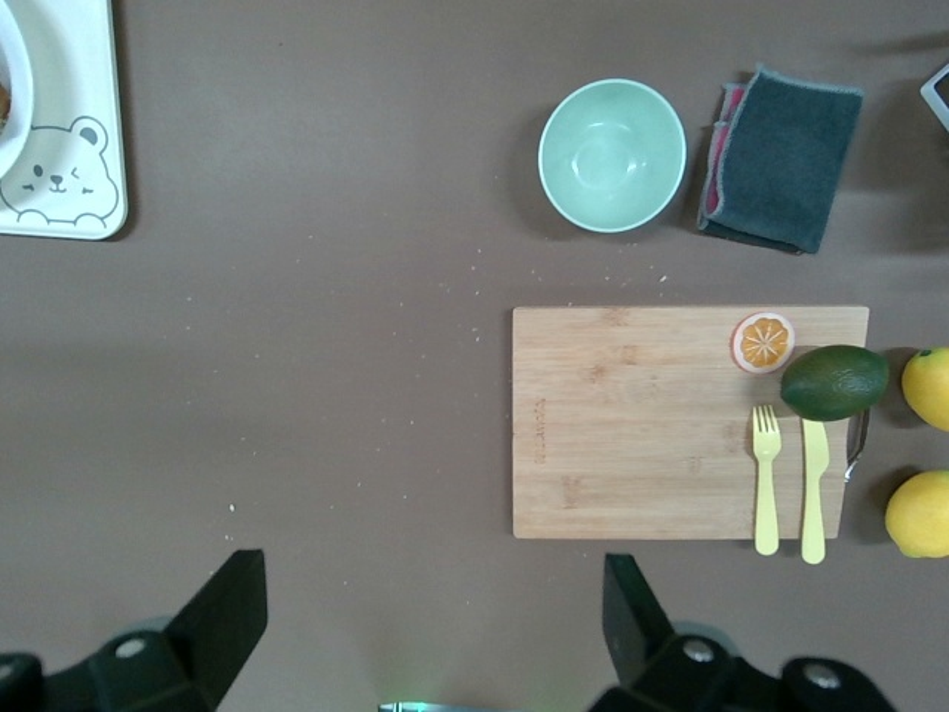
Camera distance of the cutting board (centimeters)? That's 55.1 cm.
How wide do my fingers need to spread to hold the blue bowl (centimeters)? Around 11.9 cm, I'd say.
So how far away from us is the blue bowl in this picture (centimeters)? I'd estimate 50.5 cm.
